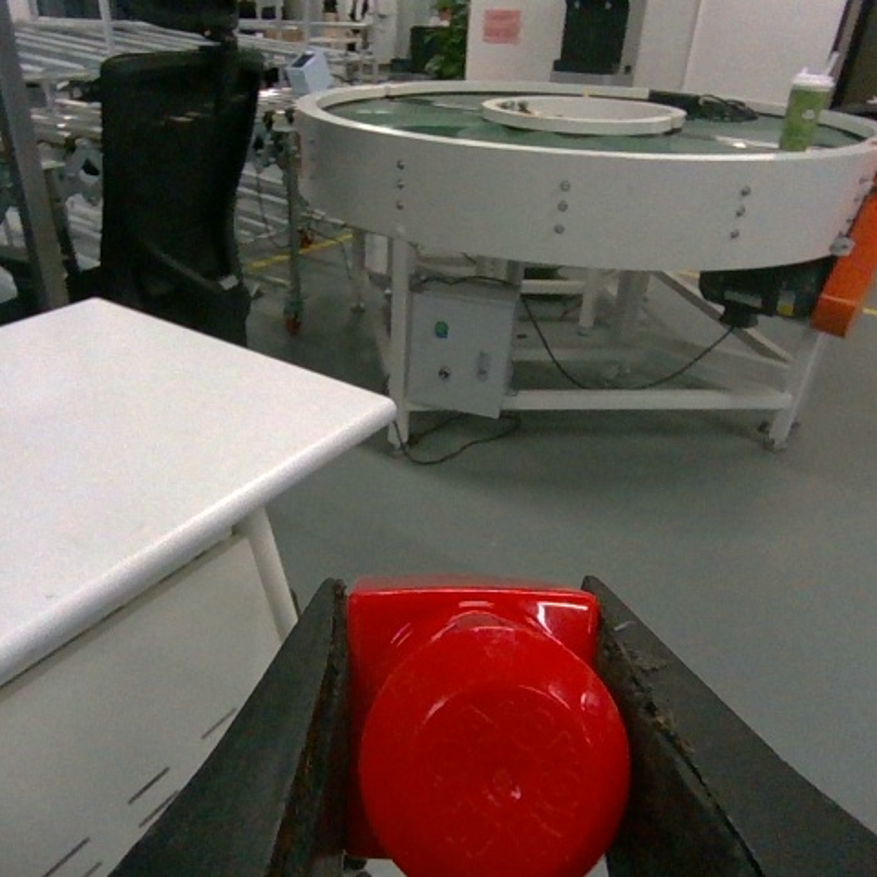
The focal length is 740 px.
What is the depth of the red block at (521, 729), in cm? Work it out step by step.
Real size ≈ 2.7 cm
Edge pixels: (351, 729), (625, 729)
Size in the image = 625 - 351 = 274 px
Distance = focal length * real size / size in the image = 740 * 2.7 / 274 = 7.3 cm
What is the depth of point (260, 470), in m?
0.613
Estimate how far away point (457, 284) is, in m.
1.861
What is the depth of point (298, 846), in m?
0.061
